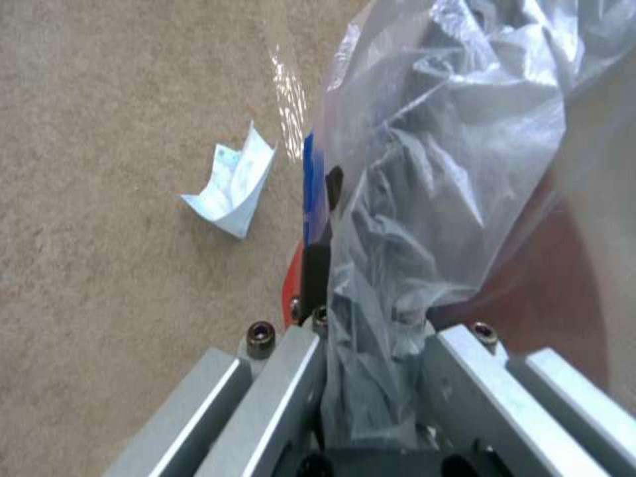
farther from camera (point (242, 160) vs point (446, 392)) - Point (242, 160)
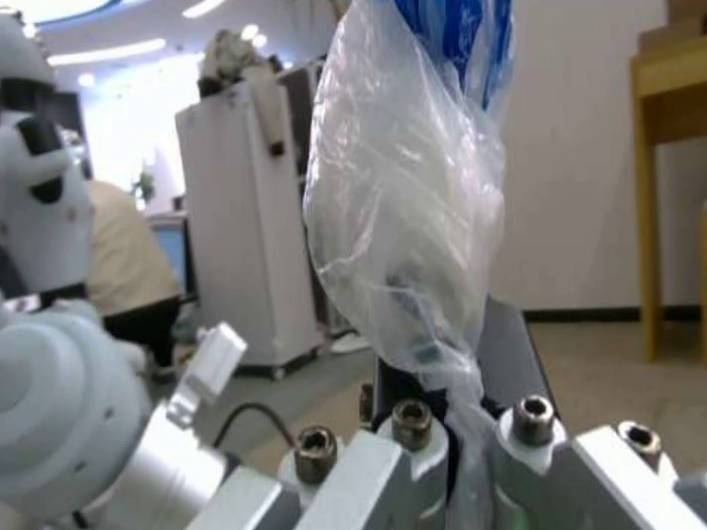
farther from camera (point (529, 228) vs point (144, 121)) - Point (144, 121)
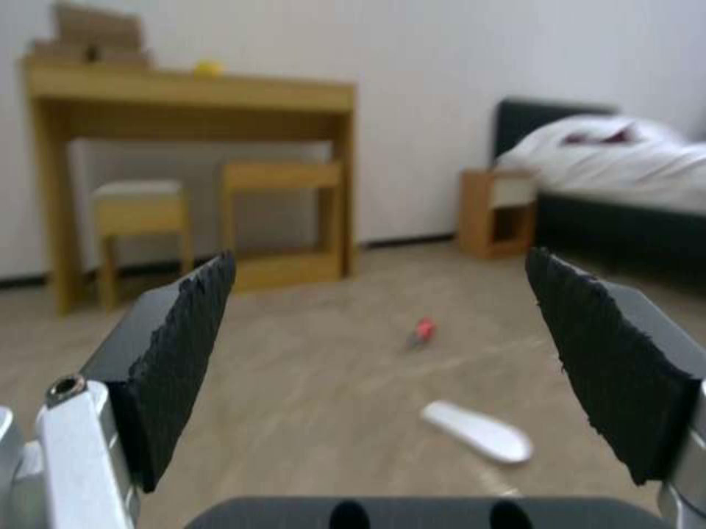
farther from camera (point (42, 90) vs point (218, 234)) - Point (218, 234)
